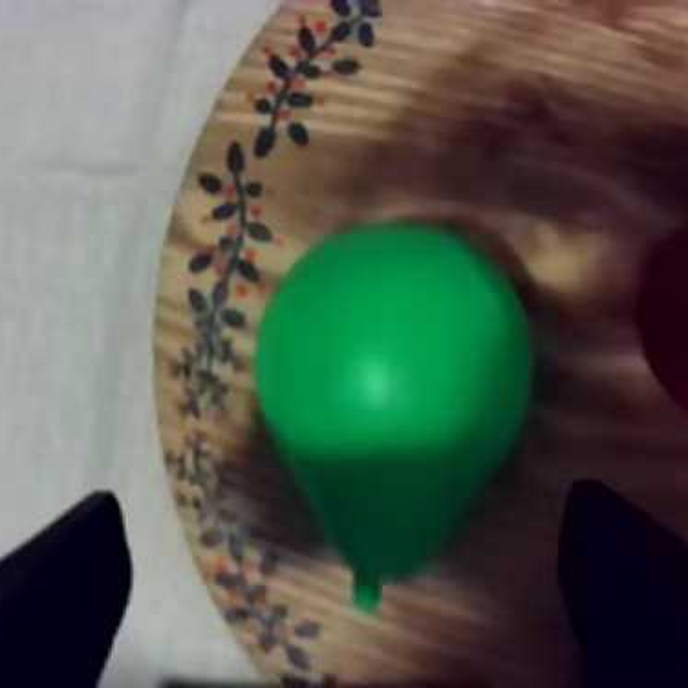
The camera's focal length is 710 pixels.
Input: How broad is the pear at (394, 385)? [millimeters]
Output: 58
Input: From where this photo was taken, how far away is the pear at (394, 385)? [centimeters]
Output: 13.5
